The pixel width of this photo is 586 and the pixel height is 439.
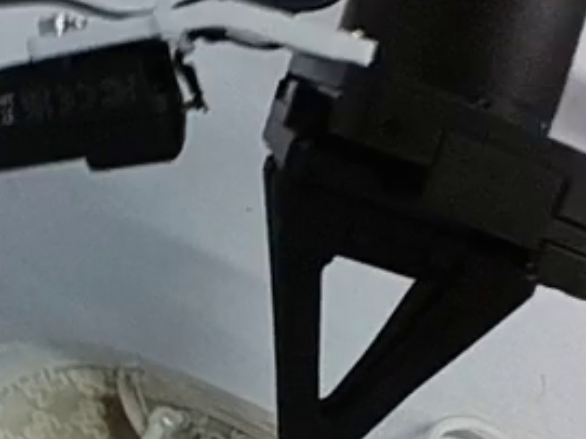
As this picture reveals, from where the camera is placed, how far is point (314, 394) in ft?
0.585

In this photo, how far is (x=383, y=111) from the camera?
0.433 ft

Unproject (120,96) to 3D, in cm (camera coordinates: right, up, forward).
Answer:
(-3.6, 2.7, 15.3)

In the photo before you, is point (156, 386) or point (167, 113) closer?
point (167, 113)

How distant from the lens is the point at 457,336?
0.169 m

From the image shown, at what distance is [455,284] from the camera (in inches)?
6.37

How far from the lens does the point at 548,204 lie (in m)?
0.139

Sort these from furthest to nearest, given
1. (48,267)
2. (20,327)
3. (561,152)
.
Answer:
(48,267), (20,327), (561,152)

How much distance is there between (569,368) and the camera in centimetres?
33.5

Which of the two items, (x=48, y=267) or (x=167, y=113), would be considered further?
(x=48, y=267)

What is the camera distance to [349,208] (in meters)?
0.154

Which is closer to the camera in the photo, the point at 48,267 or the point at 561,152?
the point at 561,152

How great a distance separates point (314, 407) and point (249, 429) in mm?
62

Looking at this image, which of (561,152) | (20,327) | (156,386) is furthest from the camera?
(20,327)

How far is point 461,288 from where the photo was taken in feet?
0.530

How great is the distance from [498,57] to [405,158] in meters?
0.032

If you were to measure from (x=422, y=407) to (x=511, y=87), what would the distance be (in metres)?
0.189

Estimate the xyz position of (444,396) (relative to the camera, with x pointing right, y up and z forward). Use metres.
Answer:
(0.068, -0.076, 0.314)

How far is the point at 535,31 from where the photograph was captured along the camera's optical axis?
5.94 inches

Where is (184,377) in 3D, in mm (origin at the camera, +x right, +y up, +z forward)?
(-38, -55, 252)

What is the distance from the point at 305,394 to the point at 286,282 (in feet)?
0.110

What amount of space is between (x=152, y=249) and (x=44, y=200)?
6.0cm

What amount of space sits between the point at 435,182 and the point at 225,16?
0.178 ft
